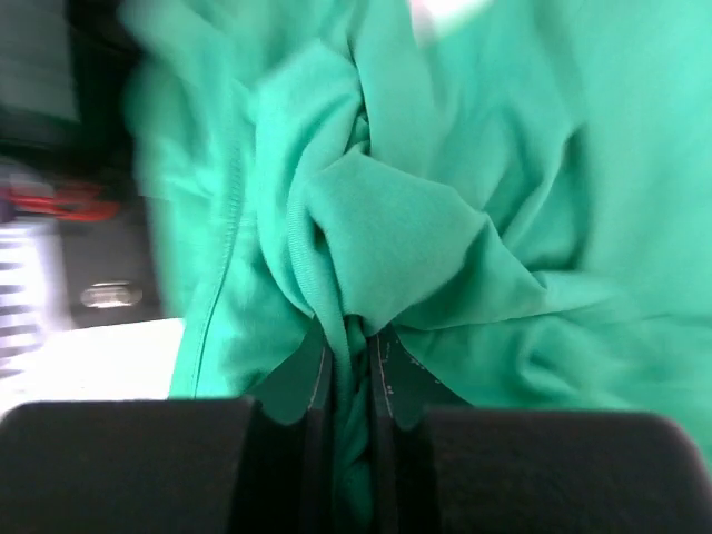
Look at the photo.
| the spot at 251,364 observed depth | 15 centimeters. |
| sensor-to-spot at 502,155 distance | 15 centimeters. |
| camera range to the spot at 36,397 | 23 centimeters. |
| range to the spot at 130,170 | 20 centimeters. |
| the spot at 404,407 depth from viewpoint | 7 centimeters. |
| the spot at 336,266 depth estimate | 12 centimeters. |
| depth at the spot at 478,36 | 15 centimeters. |
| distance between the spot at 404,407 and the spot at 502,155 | 11 centimeters. |
